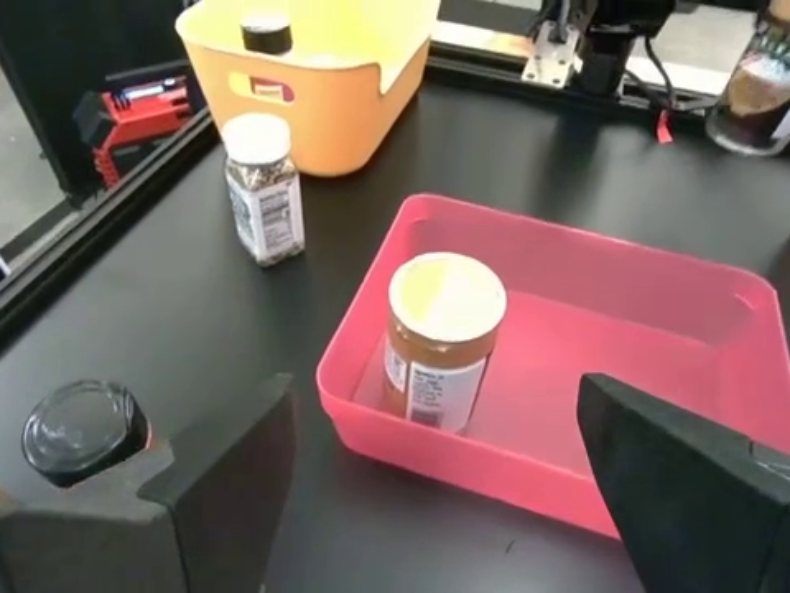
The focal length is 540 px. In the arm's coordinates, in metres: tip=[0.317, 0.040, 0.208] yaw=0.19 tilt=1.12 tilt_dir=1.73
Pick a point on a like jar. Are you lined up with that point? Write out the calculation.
Like jar: at (441, 336)
Going straight down, the gripper lands: below the picture
Gap right in the picture: about 0.017 m
Gap up in the picture: about 0.099 m
Picture right, in the arm's axes = (cos(yaw), sin(yaw)) = (cos(0.19), sin(0.19)) = (0.982, 0.189)
Picture up, in the arm's axes = (-sin(yaw), cos(yaw)) = (-0.189, 0.982)
Move = gap right * picture right + gap up * picture up = 0.017 * (0.982, 0.189) + 0.099 * (-0.189, 0.982) = (-0.002, 0.100) m
Goal = tip + move = (0.317, 0.040) + (-0.002, 0.100) = (0.315, 0.140) m
Distance to move = sqrt((-0.002)^2 + 0.100^2) = 0.100 m
Lined up (within 0.02 m)? 0.100 >= 0.02, so no
